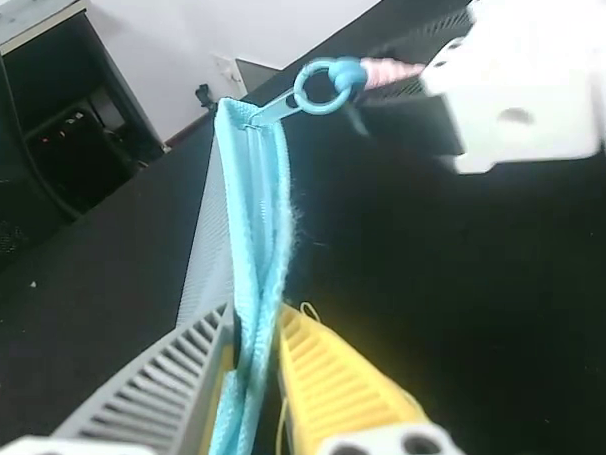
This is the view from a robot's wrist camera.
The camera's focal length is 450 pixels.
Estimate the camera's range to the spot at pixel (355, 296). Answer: 340 millimetres
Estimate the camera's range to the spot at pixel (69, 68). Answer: 1313 millimetres
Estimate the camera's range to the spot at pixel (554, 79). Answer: 114 millimetres
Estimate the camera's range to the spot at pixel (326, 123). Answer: 512 millimetres
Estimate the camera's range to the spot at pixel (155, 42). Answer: 1562 millimetres
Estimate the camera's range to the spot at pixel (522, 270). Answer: 312 millimetres
